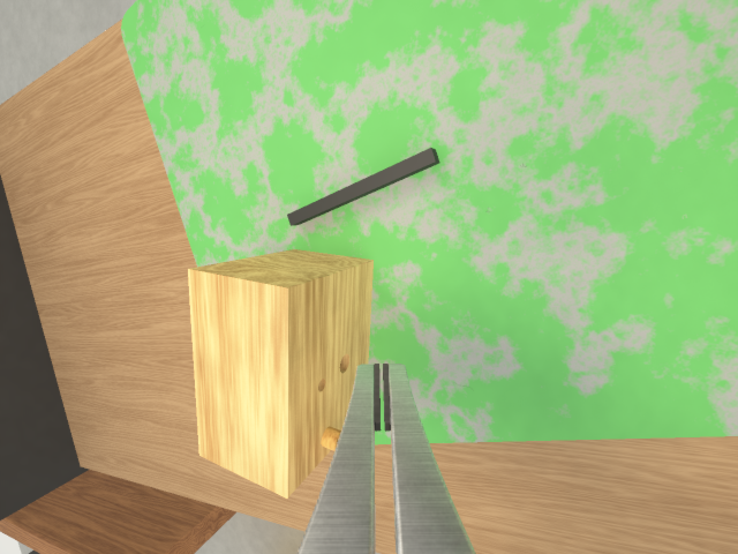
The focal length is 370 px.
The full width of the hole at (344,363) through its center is 1.4 centimetres.
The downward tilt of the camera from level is 61°.
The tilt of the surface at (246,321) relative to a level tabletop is 0°.
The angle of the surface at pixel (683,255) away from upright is 90°.
